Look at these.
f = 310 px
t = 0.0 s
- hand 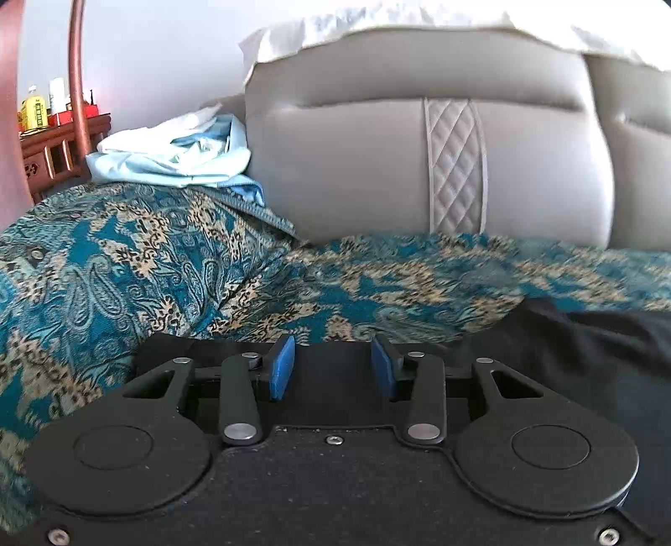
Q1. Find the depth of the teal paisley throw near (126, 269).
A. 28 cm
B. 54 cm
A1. A

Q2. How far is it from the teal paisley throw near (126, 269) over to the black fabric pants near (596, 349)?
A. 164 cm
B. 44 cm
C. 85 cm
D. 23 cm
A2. B

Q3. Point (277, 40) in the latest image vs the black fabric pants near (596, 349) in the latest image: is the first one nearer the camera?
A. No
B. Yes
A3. A

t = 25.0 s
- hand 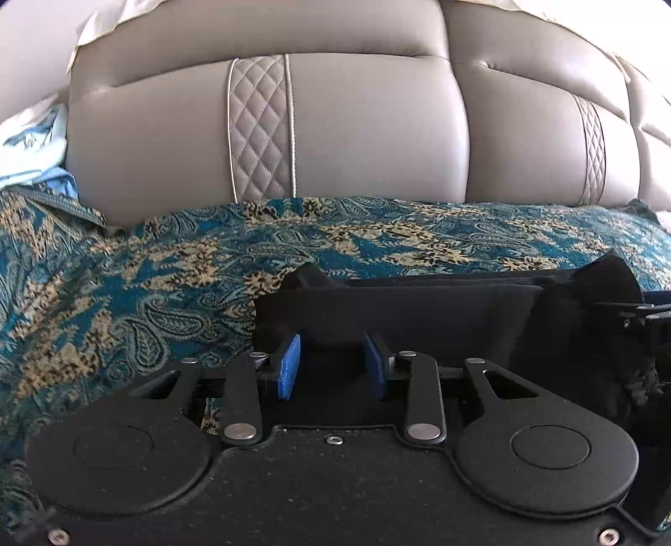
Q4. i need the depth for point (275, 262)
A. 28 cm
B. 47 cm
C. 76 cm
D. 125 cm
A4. A

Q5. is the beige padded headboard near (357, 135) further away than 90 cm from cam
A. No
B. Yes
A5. A

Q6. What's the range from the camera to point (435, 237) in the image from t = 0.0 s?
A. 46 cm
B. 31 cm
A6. A

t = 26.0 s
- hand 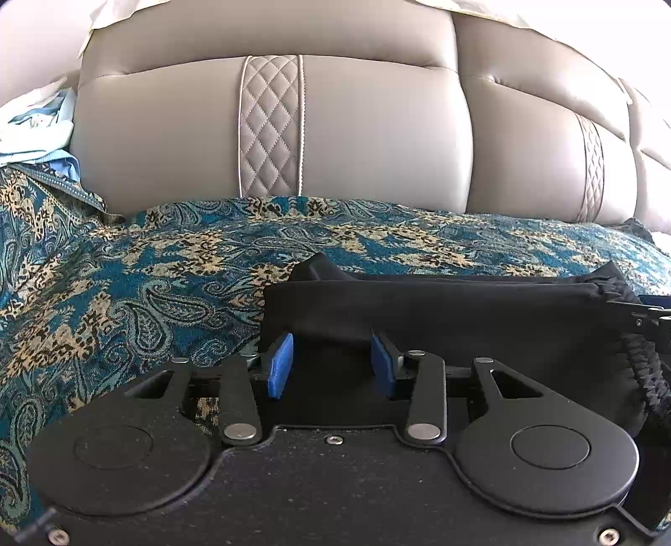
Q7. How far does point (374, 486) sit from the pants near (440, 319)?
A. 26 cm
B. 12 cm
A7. B

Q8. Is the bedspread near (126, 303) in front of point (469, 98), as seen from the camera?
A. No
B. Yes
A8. B

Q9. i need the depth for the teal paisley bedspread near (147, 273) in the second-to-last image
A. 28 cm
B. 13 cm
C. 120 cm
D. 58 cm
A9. A

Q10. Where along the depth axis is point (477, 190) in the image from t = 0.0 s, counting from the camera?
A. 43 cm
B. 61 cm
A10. A

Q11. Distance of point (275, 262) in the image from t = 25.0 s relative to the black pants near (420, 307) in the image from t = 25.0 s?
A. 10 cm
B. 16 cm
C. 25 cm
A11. B

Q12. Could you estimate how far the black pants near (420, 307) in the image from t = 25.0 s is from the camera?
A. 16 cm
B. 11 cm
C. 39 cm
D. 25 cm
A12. A

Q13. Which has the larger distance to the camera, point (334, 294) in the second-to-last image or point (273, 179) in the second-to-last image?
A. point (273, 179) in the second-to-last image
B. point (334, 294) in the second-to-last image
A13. A

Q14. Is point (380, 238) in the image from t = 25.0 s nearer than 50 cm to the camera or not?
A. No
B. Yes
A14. B

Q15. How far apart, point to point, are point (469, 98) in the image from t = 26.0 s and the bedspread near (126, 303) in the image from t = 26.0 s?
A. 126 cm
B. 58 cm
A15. B

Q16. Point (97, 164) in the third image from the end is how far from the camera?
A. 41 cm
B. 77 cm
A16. A

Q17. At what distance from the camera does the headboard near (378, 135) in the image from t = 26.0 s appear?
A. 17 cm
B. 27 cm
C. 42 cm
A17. C

